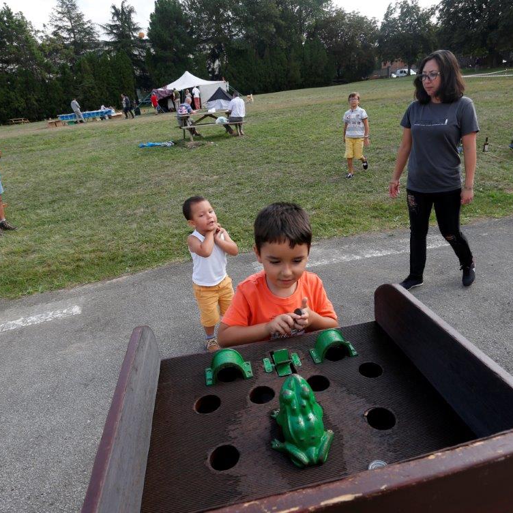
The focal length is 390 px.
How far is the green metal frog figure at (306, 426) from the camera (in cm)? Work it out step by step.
Edge pixels: (299, 374), (297, 466)
Real size ≈ 25.8 cm
Size in pixels = √((299 - 297)² + (466 - 374)²) = 92 px
Distance = focal length × real size / size in pixels = 390 × 25.8 / 92 = 109.4 cm
